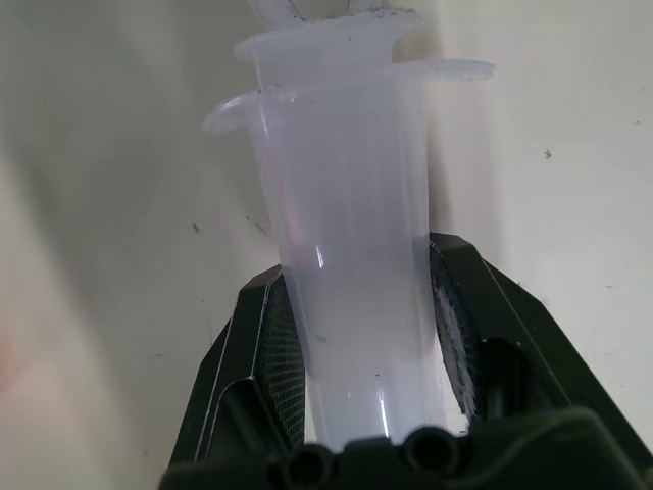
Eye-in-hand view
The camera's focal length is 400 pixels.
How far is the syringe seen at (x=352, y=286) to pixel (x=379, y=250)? The distance is about 0.9 cm.
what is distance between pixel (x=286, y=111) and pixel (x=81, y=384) Around 12.7 cm.
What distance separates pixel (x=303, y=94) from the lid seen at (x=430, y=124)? I'd need a view that shows the lid, and this one doesn't.
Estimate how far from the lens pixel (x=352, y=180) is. 7.6 cm, roughly.
